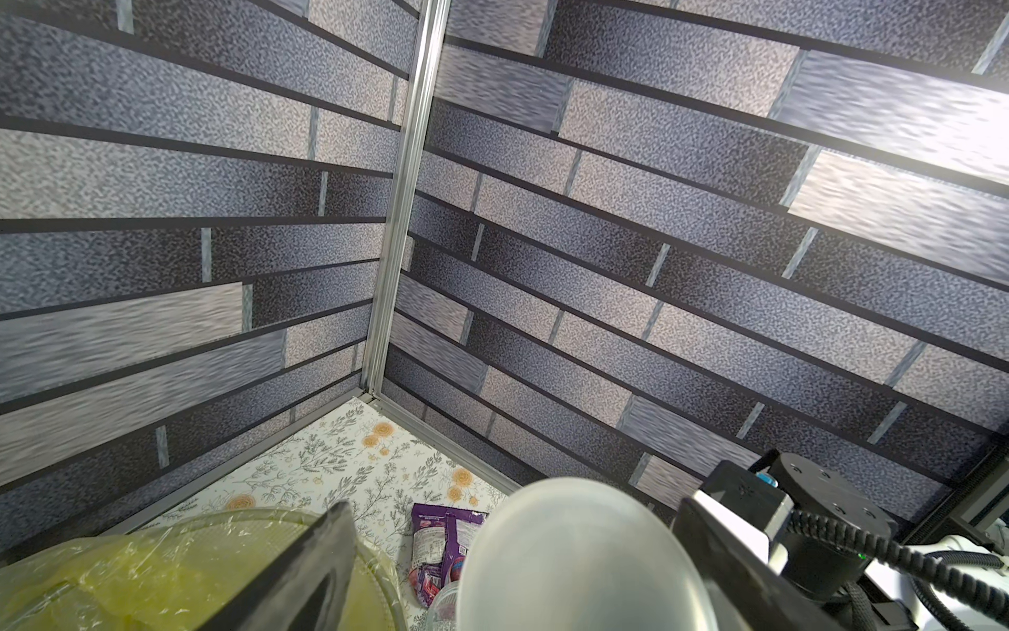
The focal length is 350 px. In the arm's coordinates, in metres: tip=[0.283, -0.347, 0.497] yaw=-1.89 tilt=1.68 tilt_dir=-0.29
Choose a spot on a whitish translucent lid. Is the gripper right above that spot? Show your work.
Whitish translucent lid: at (573, 546)
Spot straight below the gripper: (510, 514)
Gap right in the picture ~ 0.014 m
Gap up in the picture ~ -0.012 m
Picture right, in the arm's axes = (cos(yaw), sin(yaw)) = (cos(-1.89), sin(-1.89)) = (-0.314, -0.949)
Picture up, in the arm's axes = (-sin(yaw), cos(yaw)) = (0.949, -0.314)
Move = gap right * picture right + gap up * picture up = 0.014 * (-0.314, -0.949) + (-0.012) * (0.949, -0.314) = (-0.016, -0.010) m
Goal = tip + move = (0.283, -0.347) + (-0.016, -0.010) = (0.267, -0.357) m
Distance to move = sqrt((-0.016)**2 + (-0.010)**2) = 0.019 m
Lined up (within 0.02 m)? 0.019 < 0.02, so yes
